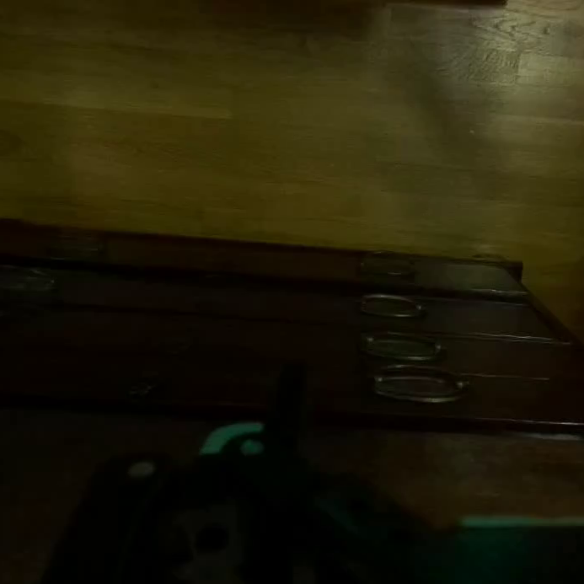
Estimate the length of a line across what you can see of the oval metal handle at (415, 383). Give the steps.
True size ≈ 9.8 cm
Endpoints: (372, 379), (467, 388)
Apparent size = √((467 - 372)² + (388 - 379)²) = 95 px
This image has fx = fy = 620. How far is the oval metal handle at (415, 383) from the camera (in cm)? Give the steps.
Depth = focal length · true size / apparent size = 620 · 9.8 / 95 = 64.0 cm
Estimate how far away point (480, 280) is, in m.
1.06
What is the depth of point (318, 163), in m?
1.26
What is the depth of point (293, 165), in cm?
126.4
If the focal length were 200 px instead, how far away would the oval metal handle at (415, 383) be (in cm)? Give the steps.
Depth = focal length · true size / apparent size = 200 · 9.8 / 95 = 20.6 cm
